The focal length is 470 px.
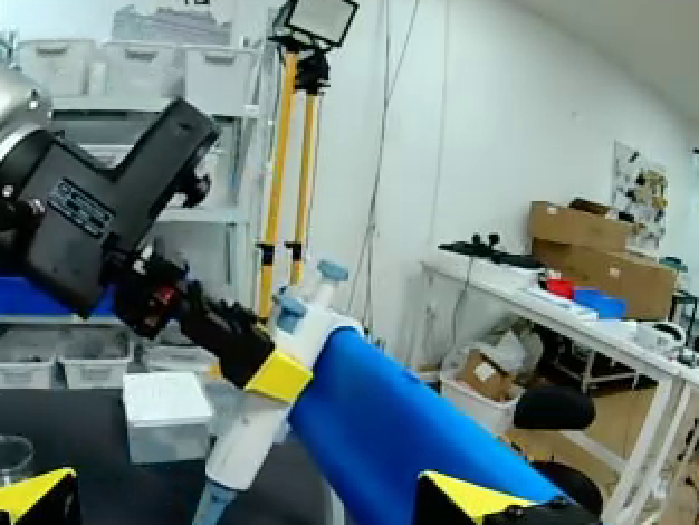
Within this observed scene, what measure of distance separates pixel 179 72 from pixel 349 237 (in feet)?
4.30

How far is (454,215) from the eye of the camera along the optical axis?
9.747ft

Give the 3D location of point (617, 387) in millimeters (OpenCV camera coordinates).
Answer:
(2095, 858, 3093)

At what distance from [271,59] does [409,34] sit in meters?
1.22

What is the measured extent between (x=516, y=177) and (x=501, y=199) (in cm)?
22.2

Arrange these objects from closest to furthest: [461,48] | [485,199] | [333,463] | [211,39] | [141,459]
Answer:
[333,463] < [141,459] < [211,39] < [461,48] < [485,199]

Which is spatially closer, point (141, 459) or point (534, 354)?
point (141, 459)

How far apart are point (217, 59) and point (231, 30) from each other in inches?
24.80

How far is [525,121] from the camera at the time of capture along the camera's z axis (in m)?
3.12

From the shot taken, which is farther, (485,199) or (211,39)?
(485,199)

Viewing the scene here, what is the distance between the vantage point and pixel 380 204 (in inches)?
106.72

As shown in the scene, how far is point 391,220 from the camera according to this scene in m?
2.76

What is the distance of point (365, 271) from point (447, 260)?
1.790 ft

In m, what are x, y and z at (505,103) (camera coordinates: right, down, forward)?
(1.113, -1.094, 3.019)

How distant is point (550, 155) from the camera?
3289 millimetres

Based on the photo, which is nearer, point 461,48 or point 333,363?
point 333,363

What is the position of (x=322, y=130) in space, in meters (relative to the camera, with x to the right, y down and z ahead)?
(-0.125, -0.709, 2.472)

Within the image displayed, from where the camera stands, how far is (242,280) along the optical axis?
220.5 centimetres

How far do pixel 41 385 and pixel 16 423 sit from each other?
1.35 meters

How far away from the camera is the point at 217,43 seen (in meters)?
2.14

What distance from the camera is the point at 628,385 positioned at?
313.6 centimetres

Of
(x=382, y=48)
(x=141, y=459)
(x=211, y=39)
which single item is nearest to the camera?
(x=141, y=459)

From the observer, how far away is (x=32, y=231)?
17.5cm
